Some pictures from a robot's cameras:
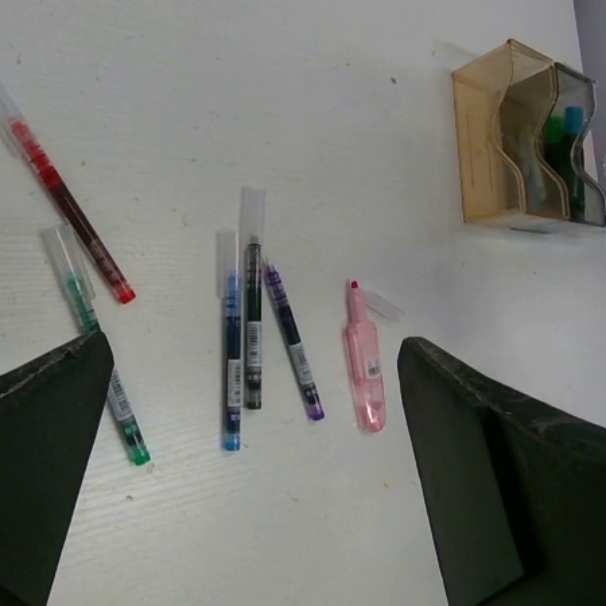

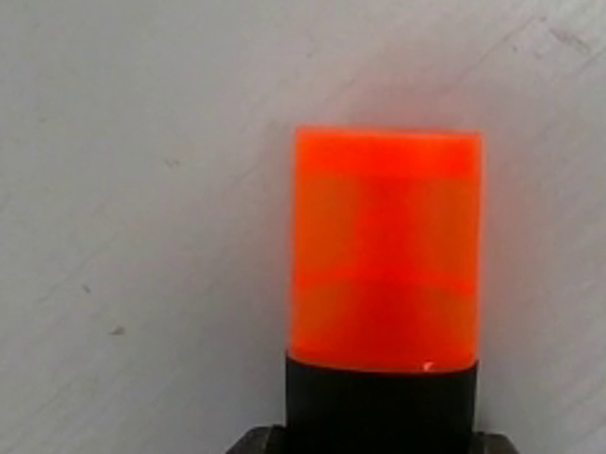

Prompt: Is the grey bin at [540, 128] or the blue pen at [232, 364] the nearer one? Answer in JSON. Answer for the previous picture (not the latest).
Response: {"answer": "blue pen"}

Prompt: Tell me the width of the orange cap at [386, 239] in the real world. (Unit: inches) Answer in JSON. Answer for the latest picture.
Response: {"answer_in": 1.0}

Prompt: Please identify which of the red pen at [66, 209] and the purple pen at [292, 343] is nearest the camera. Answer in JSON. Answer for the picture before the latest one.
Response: {"answer": "red pen"}

